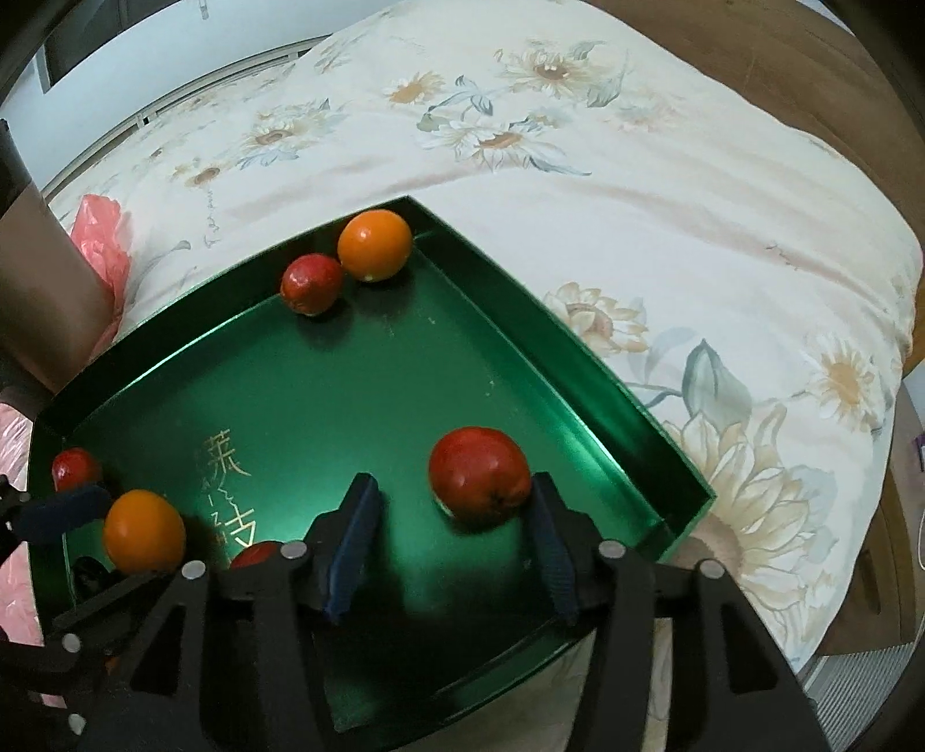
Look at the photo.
Input: Pushing the red apple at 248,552 rightward: does that bring it nearer the image centre?
Output: yes
Input: From which side of the photo should a sideways-moving cover start so that the red apple stays visible longer than the red fruit at 477,471, right or left?
Output: right
Input: Which half of the photo should I crop off to remove the part of the green tray at 242,408, left or right?
Output: left
